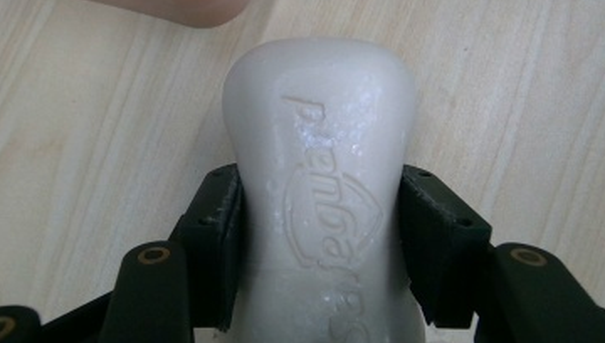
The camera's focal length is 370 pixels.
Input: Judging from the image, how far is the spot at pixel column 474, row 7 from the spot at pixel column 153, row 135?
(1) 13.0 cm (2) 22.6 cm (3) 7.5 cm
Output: 1
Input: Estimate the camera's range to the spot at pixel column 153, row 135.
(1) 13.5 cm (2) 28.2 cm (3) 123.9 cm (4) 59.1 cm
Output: 1
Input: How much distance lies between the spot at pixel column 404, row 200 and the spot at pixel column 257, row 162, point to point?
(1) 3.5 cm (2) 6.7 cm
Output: 1
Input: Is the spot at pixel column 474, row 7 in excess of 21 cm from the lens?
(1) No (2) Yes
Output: 1
